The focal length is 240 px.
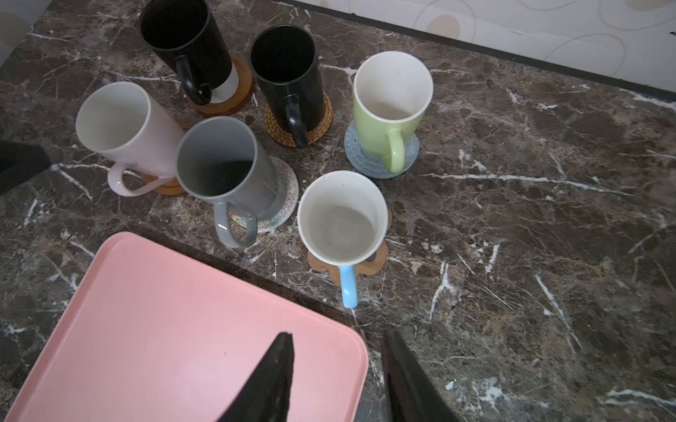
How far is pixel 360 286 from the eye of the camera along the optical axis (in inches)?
12.01

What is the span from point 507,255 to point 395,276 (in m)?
0.15

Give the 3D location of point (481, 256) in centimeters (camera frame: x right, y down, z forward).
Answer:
(18.6, 5.7, 30.6)

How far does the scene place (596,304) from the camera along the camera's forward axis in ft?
0.94

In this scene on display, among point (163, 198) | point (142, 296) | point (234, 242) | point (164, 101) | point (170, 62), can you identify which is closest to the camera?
point (234, 242)

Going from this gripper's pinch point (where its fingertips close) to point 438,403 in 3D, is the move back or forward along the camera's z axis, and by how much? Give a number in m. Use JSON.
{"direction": "back", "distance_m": 0.035}

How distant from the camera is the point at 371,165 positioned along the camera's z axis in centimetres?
33.7

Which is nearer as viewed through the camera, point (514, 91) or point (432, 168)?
point (432, 168)

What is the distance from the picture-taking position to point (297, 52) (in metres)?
0.30

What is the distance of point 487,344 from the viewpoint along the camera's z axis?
0.924 feet

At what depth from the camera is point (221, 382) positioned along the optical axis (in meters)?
0.28

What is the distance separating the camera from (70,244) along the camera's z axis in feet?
1.11

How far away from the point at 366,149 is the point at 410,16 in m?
0.28

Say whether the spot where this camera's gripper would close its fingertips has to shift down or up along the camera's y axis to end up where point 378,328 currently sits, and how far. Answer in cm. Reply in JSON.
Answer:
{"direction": "down", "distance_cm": 8.7}

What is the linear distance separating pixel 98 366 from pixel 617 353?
2.037 feet

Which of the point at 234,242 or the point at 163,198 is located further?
the point at 163,198

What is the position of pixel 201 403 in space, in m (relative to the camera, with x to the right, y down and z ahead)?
(-0.161, 0.215, 0.279)

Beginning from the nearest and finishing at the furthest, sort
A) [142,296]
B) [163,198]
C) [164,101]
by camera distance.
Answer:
[142,296] < [163,198] < [164,101]

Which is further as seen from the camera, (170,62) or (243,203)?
(170,62)

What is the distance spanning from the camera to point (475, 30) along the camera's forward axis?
1.308ft

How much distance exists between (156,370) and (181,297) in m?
0.08

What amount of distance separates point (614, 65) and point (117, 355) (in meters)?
0.81

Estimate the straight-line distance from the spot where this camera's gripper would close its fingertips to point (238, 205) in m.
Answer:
0.19

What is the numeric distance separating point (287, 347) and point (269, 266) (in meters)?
0.25

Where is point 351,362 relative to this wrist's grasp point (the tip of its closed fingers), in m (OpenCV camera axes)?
(0.017, 0.119, 0.186)

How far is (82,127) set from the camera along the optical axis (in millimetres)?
257

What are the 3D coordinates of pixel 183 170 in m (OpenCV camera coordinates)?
(-0.151, -0.036, 0.232)
